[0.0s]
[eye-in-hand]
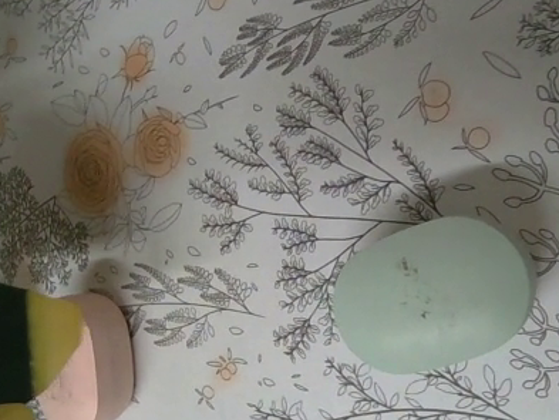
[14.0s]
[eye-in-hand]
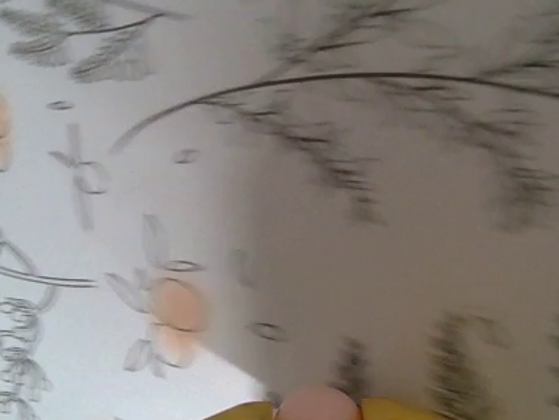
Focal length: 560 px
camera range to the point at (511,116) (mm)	73
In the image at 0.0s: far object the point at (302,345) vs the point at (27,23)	point at (27,23)
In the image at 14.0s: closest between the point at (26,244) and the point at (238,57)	point at (238,57)
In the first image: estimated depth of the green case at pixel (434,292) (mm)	151
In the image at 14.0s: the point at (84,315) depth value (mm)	123
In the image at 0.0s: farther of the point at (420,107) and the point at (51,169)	point at (51,169)
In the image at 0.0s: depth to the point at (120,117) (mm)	252
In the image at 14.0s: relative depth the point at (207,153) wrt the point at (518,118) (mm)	25
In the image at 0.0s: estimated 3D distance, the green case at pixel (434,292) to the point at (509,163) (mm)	48
